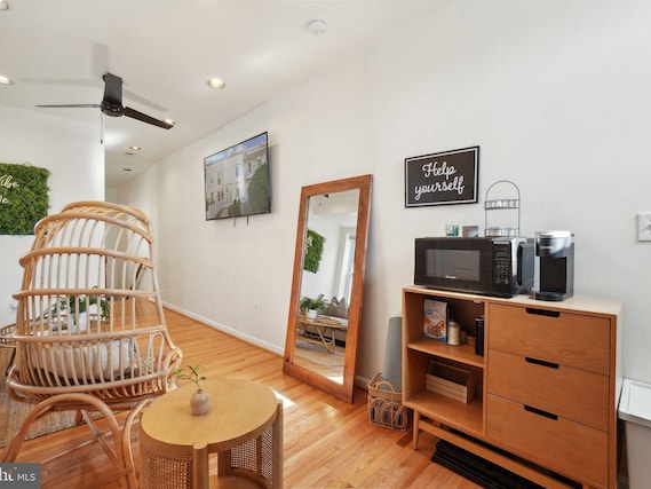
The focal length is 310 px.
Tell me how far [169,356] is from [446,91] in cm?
217

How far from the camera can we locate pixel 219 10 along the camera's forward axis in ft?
6.63

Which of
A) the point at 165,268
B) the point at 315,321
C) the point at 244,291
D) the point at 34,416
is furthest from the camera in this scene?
the point at 165,268

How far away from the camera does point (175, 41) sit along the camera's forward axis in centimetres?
235

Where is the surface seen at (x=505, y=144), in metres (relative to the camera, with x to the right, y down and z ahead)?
(0.99, -0.55, 1.74)

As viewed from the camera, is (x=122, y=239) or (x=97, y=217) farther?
(x=122, y=239)

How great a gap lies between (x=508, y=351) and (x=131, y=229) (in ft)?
5.68

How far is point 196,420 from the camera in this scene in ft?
3.67

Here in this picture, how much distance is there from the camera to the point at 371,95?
237 centimetres

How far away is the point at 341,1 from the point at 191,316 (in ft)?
14.3

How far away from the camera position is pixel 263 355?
3175 millimetres

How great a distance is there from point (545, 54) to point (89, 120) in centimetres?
485

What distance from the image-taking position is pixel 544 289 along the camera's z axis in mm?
1387

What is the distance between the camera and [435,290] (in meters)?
1.68

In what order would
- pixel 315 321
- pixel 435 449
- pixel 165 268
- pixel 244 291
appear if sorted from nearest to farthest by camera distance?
pixel 435 449, pixel 315 321, pixel 244 291, pixel 165 268

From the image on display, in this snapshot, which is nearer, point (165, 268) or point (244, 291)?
point (244, 291)

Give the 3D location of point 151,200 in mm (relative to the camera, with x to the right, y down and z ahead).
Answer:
(-3273, -817, 5936)

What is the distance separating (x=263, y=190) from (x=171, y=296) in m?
3.25

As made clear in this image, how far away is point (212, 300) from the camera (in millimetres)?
4301

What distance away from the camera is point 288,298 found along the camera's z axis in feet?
10.0

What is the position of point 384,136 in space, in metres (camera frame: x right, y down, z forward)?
(0.43, -0.78, 2.28)

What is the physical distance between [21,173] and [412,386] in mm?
4578
